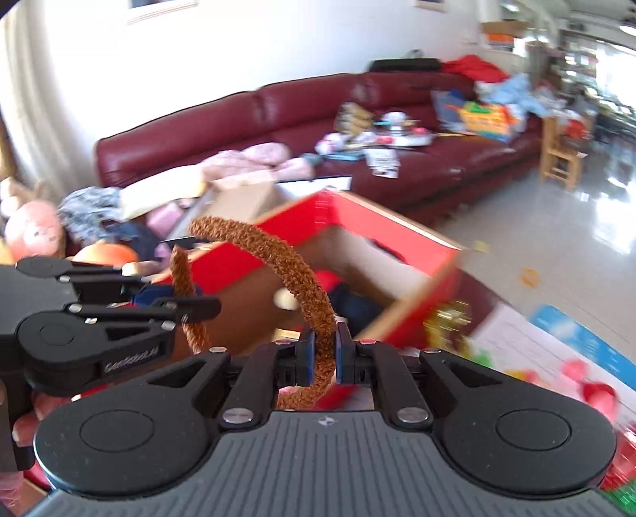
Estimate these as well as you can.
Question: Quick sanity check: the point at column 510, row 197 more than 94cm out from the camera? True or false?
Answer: True.

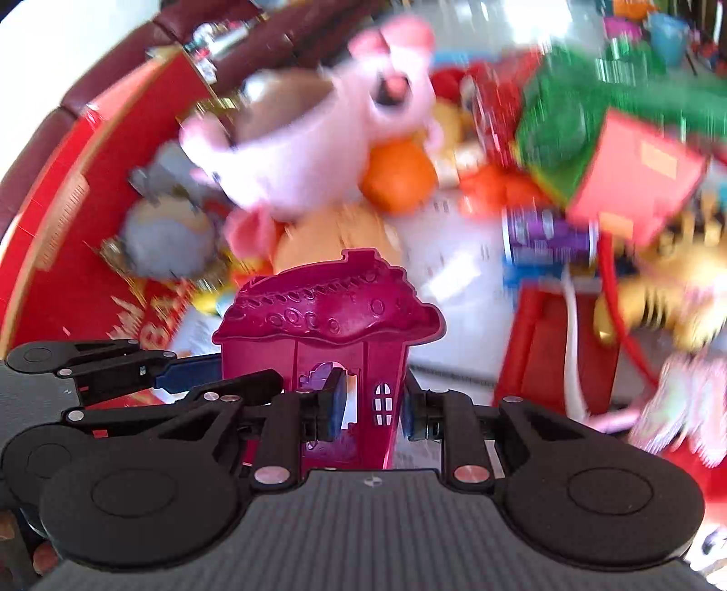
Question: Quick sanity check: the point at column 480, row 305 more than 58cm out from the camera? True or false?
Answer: False.

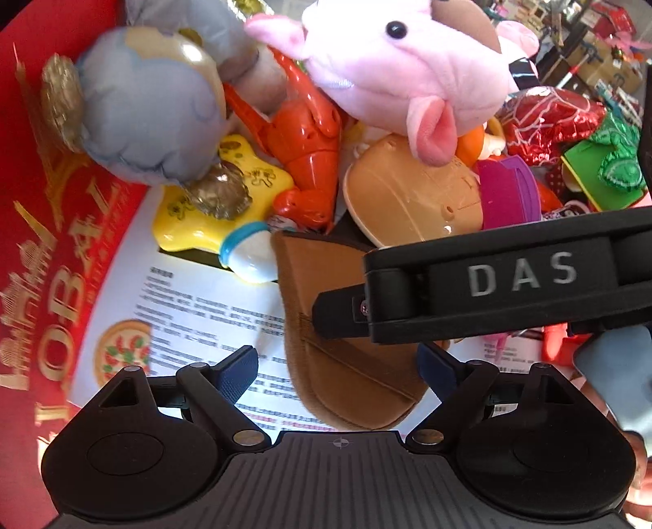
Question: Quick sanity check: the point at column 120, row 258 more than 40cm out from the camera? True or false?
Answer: False.

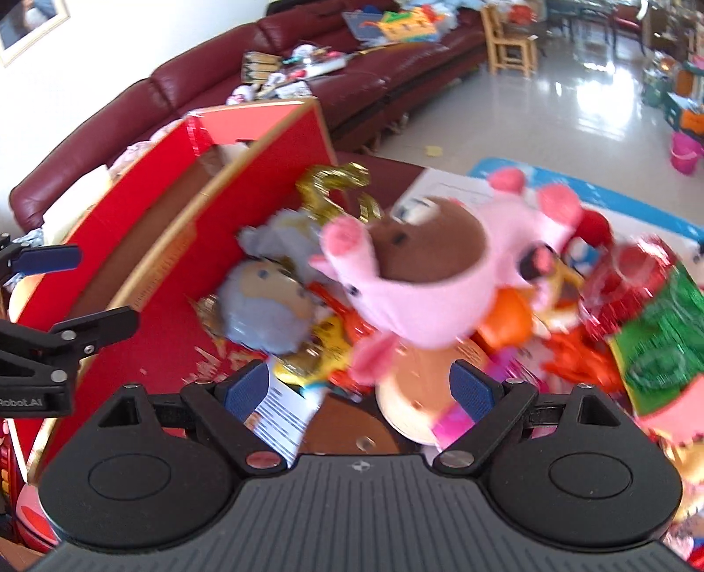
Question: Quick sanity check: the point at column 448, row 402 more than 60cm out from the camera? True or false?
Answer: False.

